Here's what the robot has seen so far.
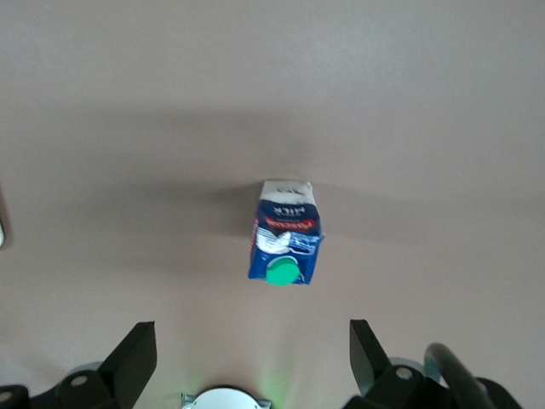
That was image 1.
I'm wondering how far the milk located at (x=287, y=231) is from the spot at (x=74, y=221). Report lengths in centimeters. Around 40.5 centimetres
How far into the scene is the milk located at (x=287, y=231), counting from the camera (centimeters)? Around 33.1 centimetres
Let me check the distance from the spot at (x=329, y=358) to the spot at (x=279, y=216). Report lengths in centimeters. Around 40.4 centimetres
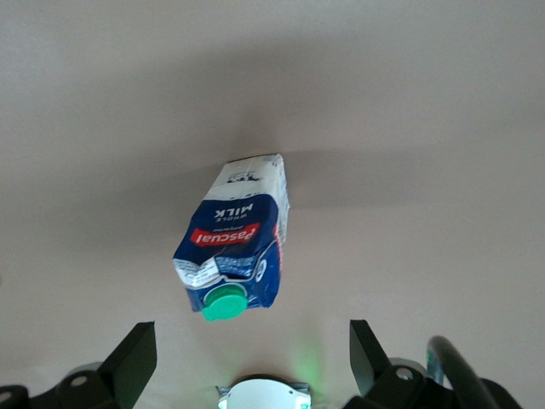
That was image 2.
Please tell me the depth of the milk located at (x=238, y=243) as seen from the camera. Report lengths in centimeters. Around 24.8 centimetres
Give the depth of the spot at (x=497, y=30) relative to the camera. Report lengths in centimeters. Around 32.0 centimetres
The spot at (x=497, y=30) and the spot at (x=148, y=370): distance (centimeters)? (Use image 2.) Around 40.8 centimetres
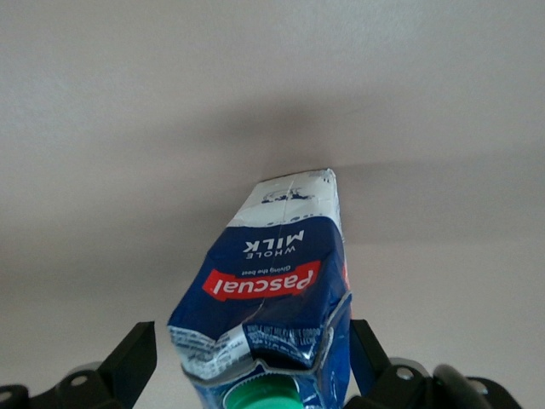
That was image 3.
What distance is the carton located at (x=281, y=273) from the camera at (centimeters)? Around 15.6 centimetres
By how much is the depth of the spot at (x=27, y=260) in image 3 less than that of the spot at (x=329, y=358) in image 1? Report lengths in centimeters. 24.6 centimetres
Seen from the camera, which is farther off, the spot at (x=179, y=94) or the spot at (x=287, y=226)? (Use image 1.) The spot at (x=179, y=94)
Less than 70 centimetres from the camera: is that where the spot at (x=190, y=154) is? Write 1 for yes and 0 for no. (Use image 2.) 1
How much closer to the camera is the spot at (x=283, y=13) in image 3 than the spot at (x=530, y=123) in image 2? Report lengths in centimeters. 10.9 centimetres
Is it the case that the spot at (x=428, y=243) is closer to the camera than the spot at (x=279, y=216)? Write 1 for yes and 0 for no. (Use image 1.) 0
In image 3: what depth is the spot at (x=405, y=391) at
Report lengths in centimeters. Around 9.5 centimetres
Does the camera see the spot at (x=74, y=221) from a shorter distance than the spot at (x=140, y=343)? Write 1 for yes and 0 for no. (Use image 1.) 0
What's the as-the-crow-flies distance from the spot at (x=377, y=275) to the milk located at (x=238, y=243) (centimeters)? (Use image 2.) Around 31.1 centimetres
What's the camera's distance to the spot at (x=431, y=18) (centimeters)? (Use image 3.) Around 24.2 centimetres
